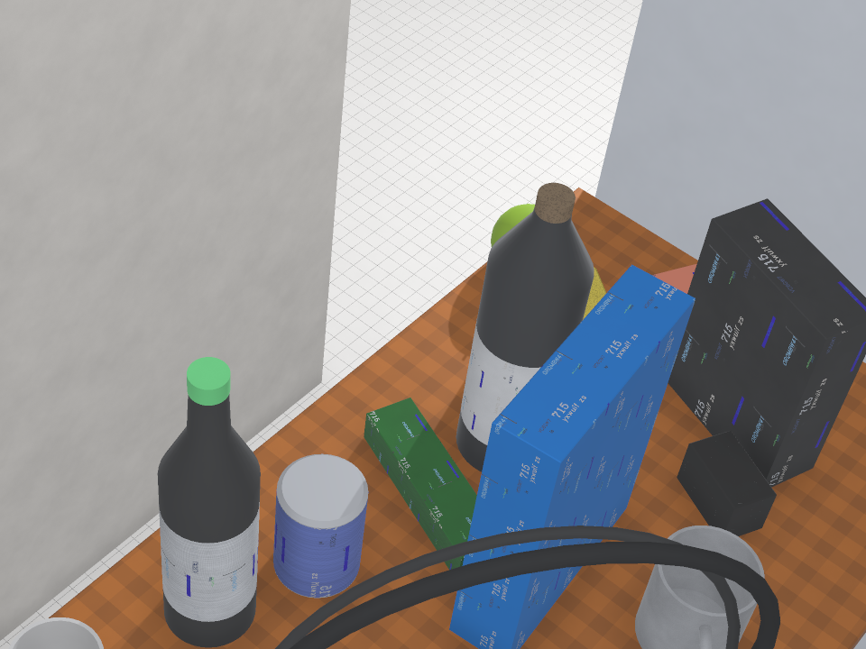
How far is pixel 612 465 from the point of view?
125.3cm

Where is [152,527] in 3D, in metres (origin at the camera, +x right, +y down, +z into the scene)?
(-0.378, 0.274, 2.096)

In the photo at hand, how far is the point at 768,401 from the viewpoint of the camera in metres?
1.381

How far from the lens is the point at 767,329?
1.348m

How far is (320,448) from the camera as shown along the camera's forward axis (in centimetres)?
142.1

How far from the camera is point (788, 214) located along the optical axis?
1.612m

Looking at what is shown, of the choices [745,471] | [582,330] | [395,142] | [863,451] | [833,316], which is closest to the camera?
[582,330]

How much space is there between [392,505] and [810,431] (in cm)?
38.0

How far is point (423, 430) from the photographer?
1.401 metres

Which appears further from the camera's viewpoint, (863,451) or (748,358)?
(863,451)

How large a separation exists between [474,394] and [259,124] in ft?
1.847

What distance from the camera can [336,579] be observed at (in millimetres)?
1296

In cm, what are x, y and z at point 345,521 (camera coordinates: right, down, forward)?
(-7.0, 15.7, 123.9)

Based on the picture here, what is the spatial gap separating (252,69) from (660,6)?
45.3cm

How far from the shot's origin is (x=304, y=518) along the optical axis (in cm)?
123.5

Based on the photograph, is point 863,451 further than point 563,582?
Yes

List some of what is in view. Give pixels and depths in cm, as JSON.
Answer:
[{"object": "box", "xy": [769, 340], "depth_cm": 135.1}]

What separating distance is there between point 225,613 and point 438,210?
4.621 feet
